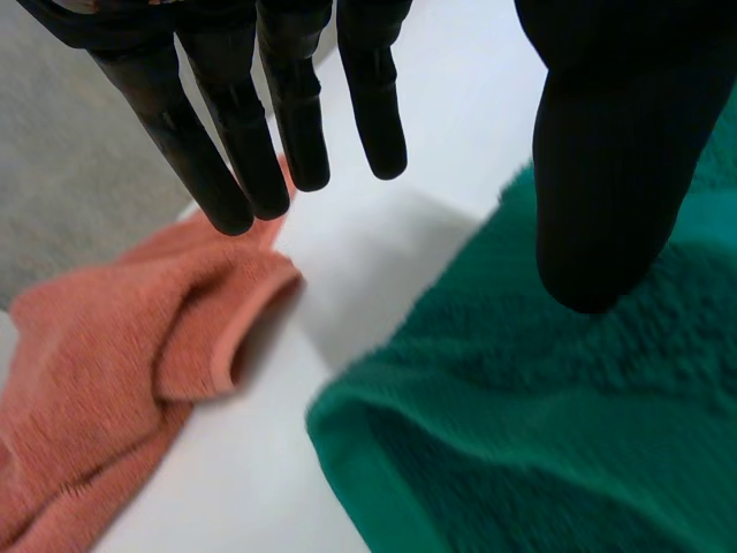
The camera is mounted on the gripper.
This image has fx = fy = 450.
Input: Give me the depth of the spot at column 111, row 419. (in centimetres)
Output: ~22.9 centimetres
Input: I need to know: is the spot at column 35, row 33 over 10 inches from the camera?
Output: yes
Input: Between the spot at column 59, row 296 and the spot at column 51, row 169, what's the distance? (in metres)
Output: ~0.326 metres
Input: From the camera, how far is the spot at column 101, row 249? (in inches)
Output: ~23.8 inches
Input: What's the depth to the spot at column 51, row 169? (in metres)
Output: ~0.524 metres
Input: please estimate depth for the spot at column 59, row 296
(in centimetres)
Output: ~28.7 centimetres
